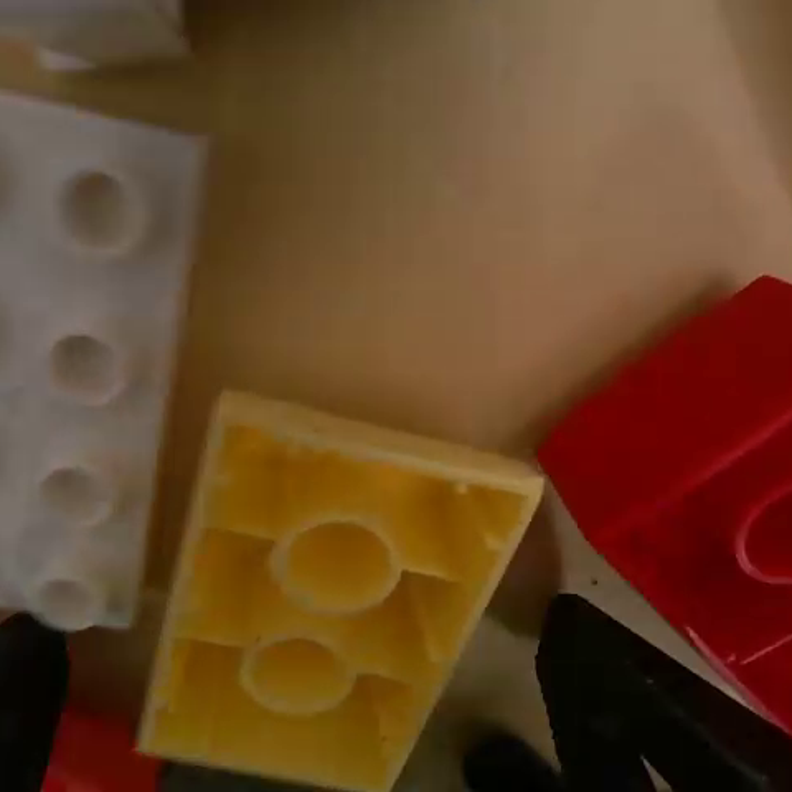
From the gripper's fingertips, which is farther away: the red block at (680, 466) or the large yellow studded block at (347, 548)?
red block
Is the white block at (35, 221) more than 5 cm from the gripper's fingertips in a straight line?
Yes.
